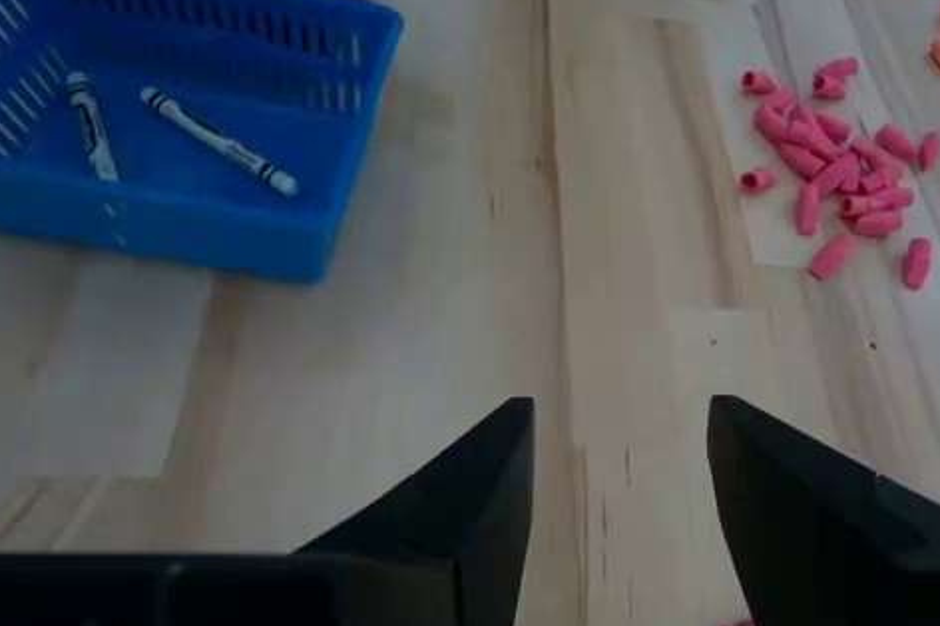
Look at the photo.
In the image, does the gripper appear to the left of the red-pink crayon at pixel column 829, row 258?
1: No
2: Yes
2

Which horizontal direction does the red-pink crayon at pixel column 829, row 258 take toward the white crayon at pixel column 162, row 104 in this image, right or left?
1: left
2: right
1

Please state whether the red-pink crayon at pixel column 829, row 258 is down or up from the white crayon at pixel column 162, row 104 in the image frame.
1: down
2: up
1

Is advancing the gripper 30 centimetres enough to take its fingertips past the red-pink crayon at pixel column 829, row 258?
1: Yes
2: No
1

